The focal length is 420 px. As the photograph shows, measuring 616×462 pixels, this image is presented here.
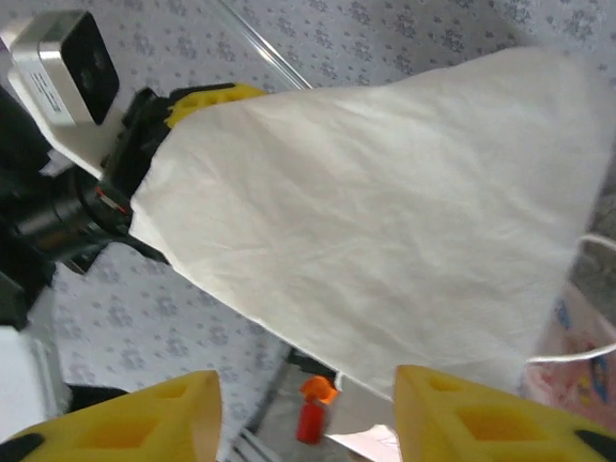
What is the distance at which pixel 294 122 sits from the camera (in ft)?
0.658

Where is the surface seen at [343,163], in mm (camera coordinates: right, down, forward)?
(17, -32, 198)

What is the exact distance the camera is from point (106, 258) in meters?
0.754

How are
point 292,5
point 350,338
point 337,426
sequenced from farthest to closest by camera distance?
1. point 292,5
2. point 337,426
3. point 350,338

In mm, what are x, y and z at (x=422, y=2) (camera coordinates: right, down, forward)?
(188, -373, 677)

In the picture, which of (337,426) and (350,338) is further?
(337,426)

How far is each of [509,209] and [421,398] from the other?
0.146 m

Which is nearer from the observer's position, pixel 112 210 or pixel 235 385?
pixel 112 210

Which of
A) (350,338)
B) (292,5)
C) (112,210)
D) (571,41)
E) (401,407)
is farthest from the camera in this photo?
(292,5)

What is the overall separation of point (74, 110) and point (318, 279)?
0.461 feet

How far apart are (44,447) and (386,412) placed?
32.0 cm

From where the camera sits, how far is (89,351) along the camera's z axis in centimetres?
74.1

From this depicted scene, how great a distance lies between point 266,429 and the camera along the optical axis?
852mm

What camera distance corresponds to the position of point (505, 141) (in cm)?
19.4

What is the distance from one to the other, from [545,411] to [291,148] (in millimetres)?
156

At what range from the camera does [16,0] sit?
693 mm

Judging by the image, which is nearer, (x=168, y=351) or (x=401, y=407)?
(x=401, y=407)

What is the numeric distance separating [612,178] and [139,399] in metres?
0.718

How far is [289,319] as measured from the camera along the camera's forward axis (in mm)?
186

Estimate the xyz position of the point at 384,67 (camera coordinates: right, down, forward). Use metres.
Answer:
(0.154, -0.330, 0.842)

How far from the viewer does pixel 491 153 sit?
193 millimetres

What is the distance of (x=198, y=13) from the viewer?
0.861m

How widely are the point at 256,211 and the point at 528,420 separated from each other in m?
0.145
